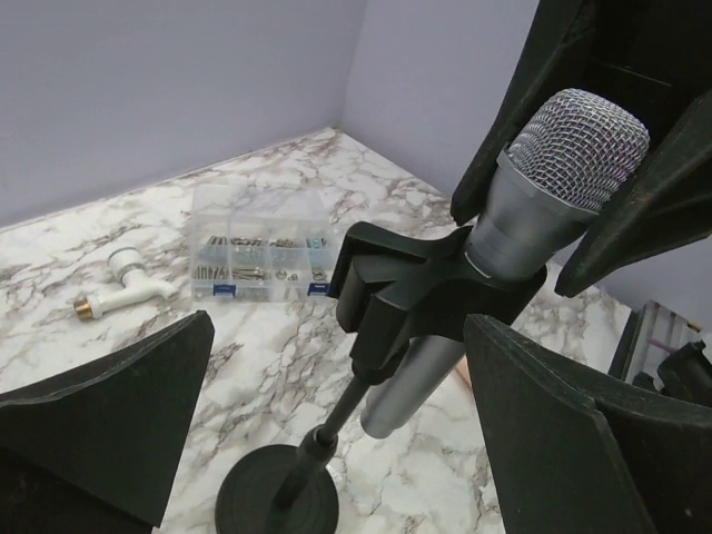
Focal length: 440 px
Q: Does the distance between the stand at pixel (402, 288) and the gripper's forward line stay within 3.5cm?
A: Yes
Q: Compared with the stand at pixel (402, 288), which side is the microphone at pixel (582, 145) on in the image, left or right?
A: Right
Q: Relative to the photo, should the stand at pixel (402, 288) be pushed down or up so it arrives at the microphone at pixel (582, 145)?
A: Up
